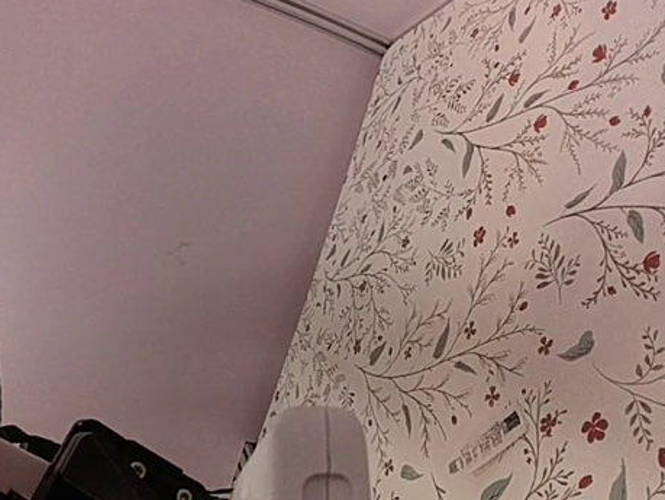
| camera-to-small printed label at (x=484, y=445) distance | 30.5 cm. |
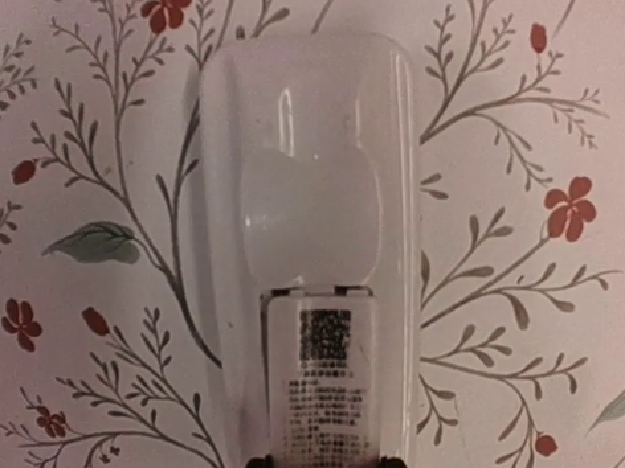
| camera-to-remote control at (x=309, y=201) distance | 9.1 cm. |
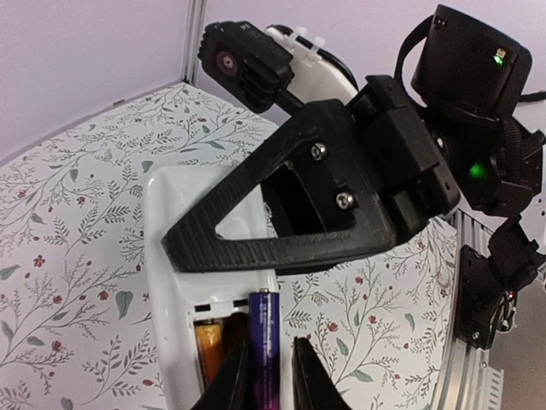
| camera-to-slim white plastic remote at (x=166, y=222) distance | 9.8 cm. |
